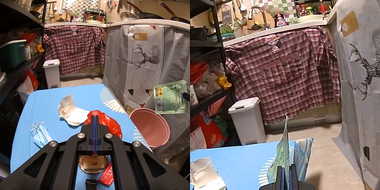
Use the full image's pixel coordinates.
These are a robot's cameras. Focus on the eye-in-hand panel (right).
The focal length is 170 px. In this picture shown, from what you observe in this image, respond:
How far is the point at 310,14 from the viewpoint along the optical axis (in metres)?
1.575

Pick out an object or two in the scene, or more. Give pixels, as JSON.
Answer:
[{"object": "flat green packet", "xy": [283, 146]}]

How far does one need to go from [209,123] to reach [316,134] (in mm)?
785

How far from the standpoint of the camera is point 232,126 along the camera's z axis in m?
1.343

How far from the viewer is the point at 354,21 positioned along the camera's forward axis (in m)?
0.432

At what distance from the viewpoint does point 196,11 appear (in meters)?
1.140

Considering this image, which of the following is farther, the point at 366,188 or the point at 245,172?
the point at 366,188

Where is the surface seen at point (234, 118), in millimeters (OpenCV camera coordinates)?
(-352, 152, 1136)

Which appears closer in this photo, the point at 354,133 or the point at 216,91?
the point at 354,133

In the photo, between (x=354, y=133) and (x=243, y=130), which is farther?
(x=243, y=130)

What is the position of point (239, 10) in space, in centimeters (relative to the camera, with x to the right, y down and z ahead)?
(-50.2, -99.2, 173.5)

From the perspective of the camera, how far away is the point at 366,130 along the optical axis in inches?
21.11

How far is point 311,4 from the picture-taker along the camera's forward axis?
157.3 cm

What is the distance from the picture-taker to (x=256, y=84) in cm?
130.1

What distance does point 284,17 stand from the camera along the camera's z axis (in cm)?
174.8

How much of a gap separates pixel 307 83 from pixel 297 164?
0.826 m

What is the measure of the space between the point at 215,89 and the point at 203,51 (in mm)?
325

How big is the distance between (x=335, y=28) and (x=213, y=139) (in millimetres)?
1034
